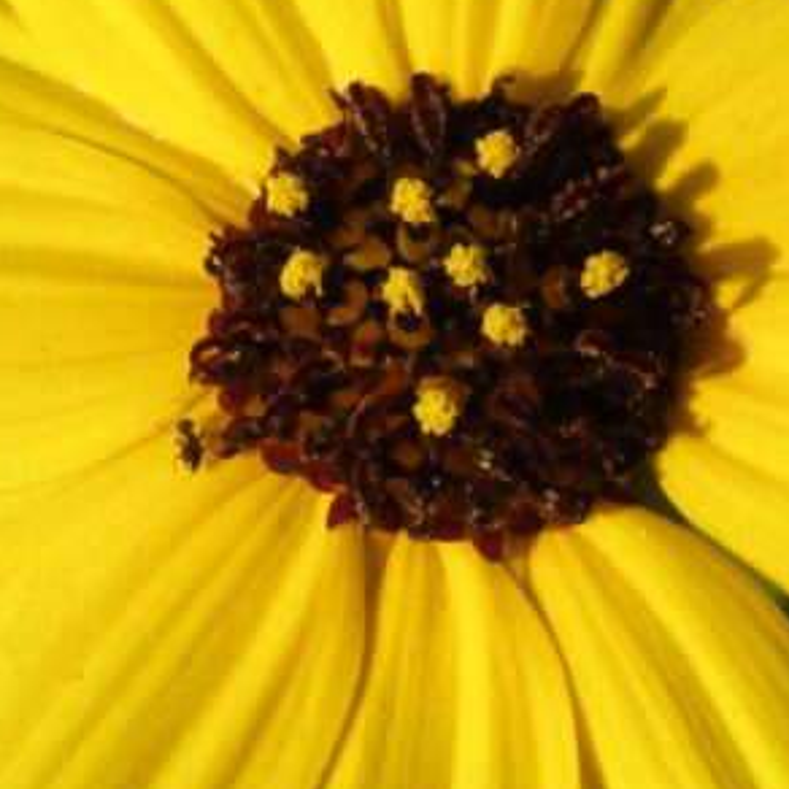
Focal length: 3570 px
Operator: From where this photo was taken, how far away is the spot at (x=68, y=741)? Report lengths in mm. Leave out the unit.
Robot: 126
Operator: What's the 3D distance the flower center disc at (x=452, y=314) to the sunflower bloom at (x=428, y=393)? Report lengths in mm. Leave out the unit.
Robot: 4
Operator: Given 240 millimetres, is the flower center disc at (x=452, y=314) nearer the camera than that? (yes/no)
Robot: Yes.
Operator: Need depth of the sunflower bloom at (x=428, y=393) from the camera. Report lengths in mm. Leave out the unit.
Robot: 138
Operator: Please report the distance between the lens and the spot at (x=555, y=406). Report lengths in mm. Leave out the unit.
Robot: 138
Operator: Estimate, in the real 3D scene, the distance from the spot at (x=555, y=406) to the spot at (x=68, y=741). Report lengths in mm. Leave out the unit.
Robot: 24
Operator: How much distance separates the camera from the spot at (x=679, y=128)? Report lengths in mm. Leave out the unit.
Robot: 138
